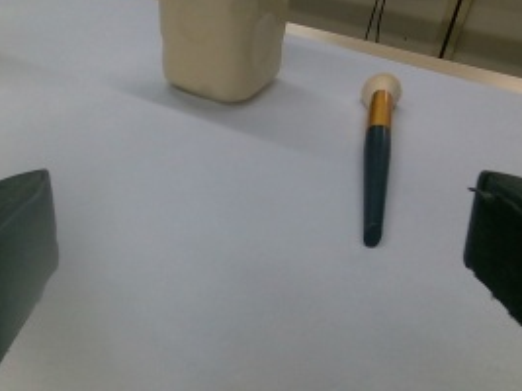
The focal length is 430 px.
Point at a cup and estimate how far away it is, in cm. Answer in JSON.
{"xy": [225, 14], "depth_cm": 28.6}
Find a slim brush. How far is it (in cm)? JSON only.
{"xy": [374, 157], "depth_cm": 26.0}
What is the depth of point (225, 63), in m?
0.31
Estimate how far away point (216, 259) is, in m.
0.21
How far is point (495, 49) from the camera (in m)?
1.32
